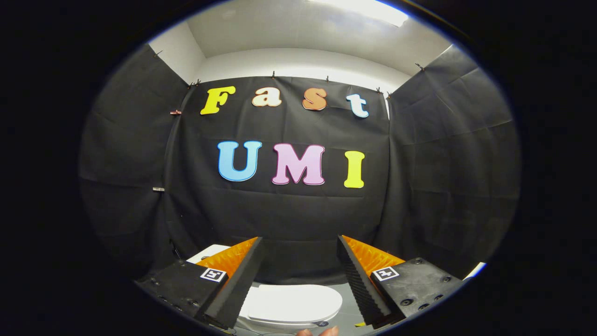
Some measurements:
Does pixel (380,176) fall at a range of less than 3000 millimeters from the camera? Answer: Yes
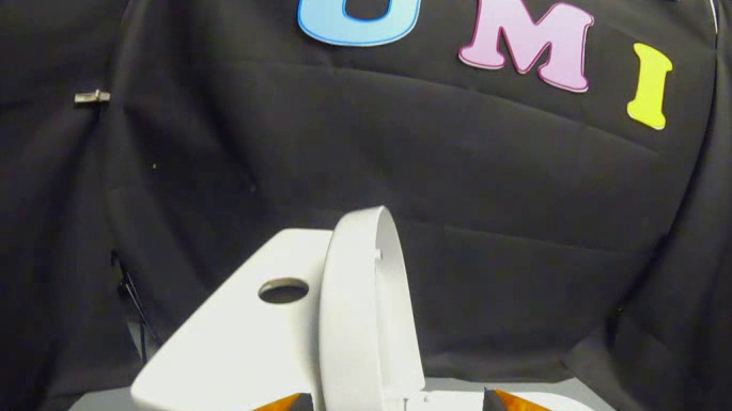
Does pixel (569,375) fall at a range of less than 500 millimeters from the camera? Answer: No
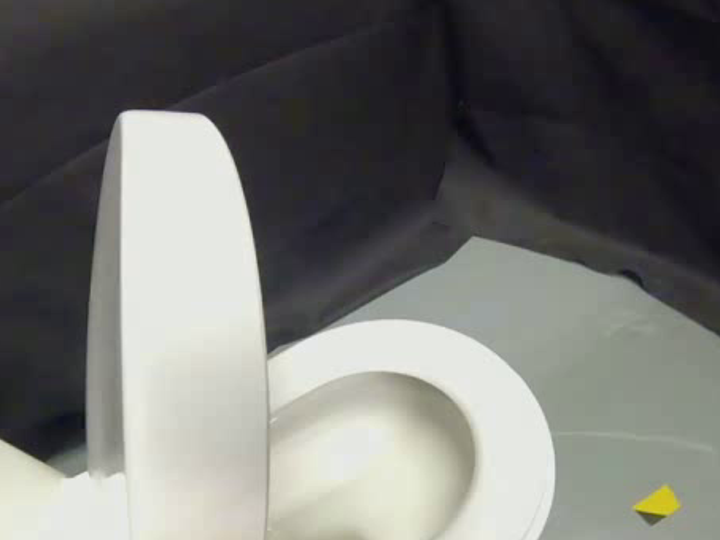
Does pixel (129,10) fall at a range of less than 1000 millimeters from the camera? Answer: Yes
